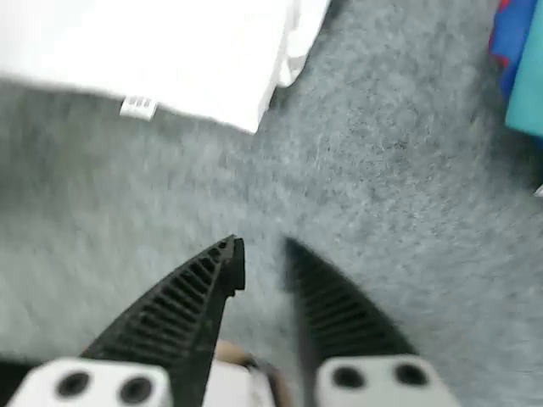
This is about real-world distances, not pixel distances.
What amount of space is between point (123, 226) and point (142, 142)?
0.049m

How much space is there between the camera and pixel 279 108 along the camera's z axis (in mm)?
189

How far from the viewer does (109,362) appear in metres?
0.079

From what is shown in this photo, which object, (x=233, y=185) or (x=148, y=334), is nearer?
(x=148, y=334)

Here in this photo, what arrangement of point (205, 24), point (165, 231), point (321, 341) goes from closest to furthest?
point (321, 341) < point (205, 24) < point (165, 231)

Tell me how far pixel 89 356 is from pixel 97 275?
152mm

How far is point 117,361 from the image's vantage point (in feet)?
0.266

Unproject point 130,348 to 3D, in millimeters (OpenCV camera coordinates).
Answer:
(-30, 33, 85)

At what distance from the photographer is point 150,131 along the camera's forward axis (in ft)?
0.640

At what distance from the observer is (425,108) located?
0.187 metres

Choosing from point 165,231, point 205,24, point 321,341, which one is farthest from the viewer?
point 165,231

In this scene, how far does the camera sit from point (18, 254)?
21.8 centimetres

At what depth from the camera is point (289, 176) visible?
0.199 metres

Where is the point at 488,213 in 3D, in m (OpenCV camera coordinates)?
(0.116, 0.008, 0.202)

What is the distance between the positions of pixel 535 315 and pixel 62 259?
10.67 inches

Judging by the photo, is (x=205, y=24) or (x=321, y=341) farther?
(x=205, y=24)

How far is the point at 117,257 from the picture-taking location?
21.7cm

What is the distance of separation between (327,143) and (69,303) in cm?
17.5

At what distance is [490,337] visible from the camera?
22.6cm

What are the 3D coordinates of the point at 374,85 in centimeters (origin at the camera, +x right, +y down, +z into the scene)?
(5.1, -5.3, 18.4)

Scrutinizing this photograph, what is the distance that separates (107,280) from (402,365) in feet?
0.612

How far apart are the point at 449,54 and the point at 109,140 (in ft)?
0.558
